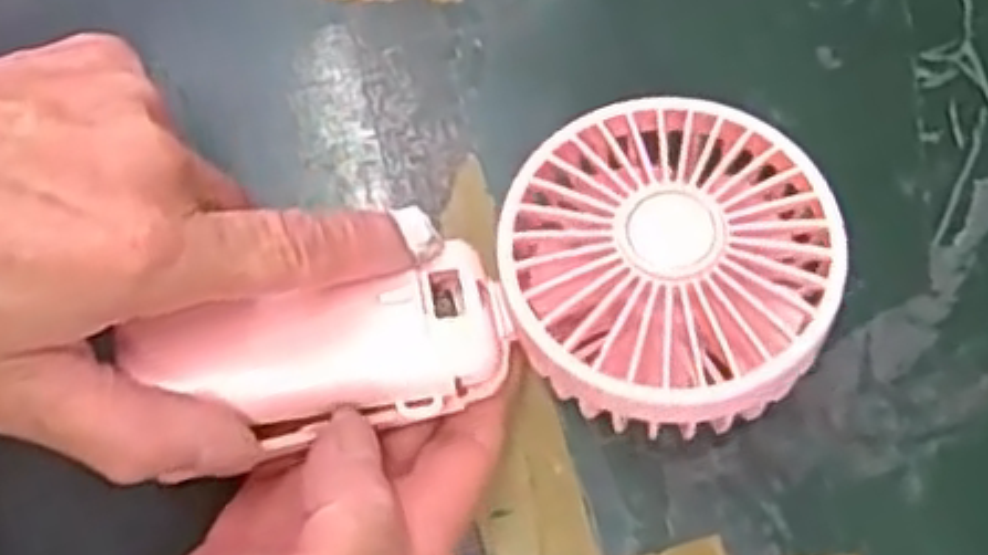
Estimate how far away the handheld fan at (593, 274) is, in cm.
31.7
